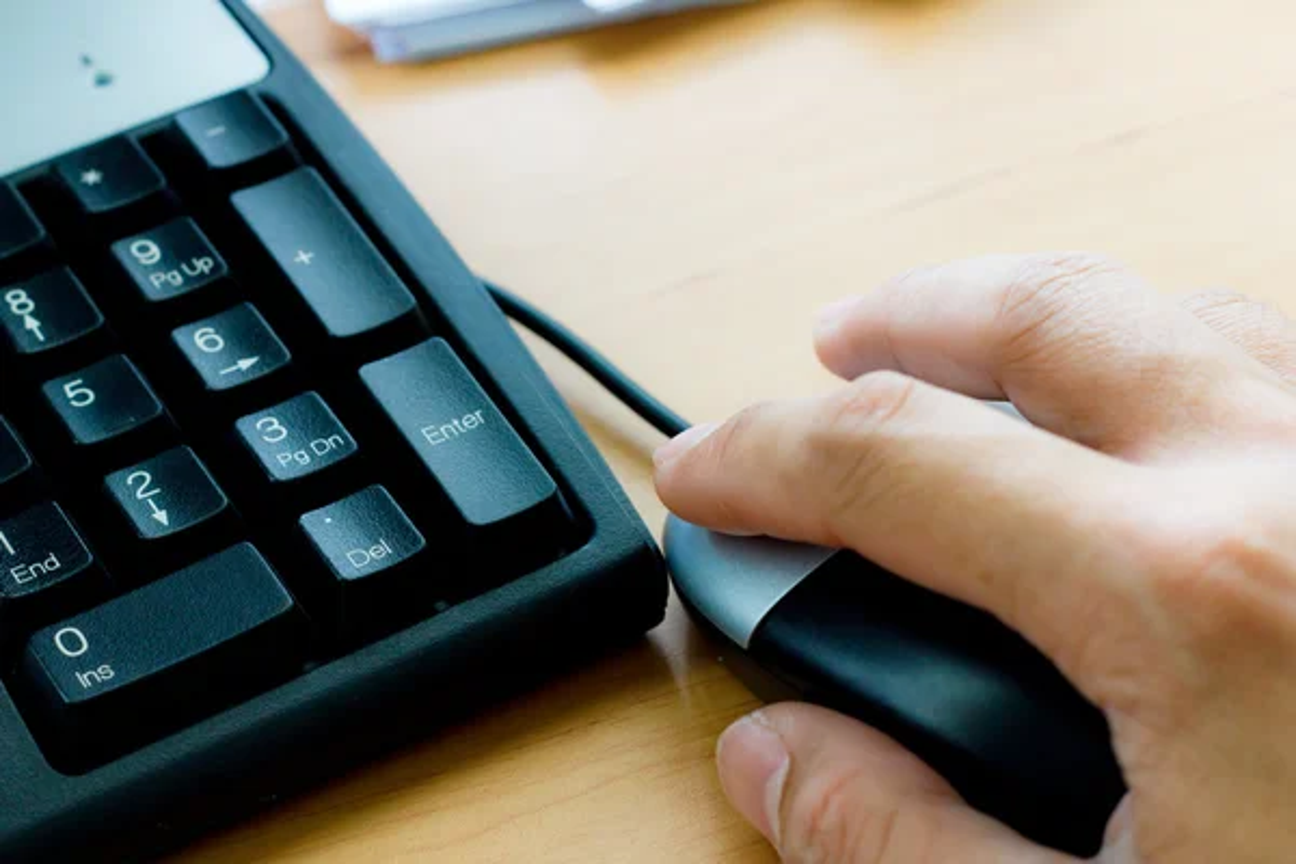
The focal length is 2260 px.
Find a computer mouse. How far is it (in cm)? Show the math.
Location: (908, 677)
Opposite edges: (666, 534), (1119, 798)
Apparent size = sqrt((1119 - 666)^2 + (798 - 534)^2) = 524 px
Real size ≈ 6.8 cm
Distance from the camera = focal length * real size / apparent size = 2260 * 6.8 / 524 = 29.3 cm
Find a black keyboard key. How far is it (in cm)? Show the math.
Location: (163, 653)
Opposite edges: (35, 707), (292, 599)
Apparent size = sqrt((292 - 35)^2 + (707 - 599)^2) = 279 px
Real size ≈ 3.6 cm
Distance from the camera = focal length * real size / apparent size = 2260 * 3.6 / 279 = 29.2 cm
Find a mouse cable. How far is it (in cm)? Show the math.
Location: (588, 361)
Opposite edges: (482, 279), (683, 430)
Apparent size = sqrt((683 - 482)^2 + (430 - 279)^2) = 251 px
Real size ≈ 3.9 cm
Distance from the camera = focal length * real size / apparent size = 2260 * 3.9 / 251 = 35.1 cm
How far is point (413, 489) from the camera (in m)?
0.311
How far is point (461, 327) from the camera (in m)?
0.332
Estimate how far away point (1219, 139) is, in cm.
38.9
